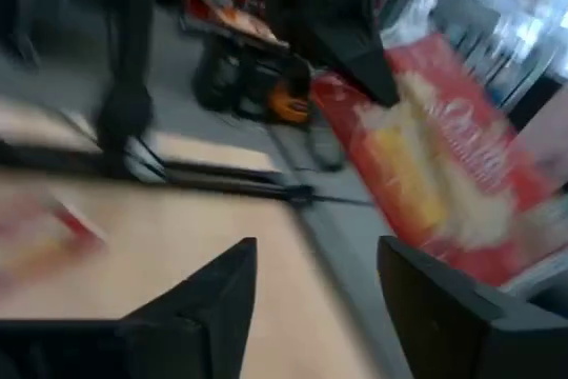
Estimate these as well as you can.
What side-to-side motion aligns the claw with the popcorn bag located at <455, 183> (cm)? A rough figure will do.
right: 9 centimeters
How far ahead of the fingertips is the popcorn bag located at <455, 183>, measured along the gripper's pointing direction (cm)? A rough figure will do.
9 centimeters
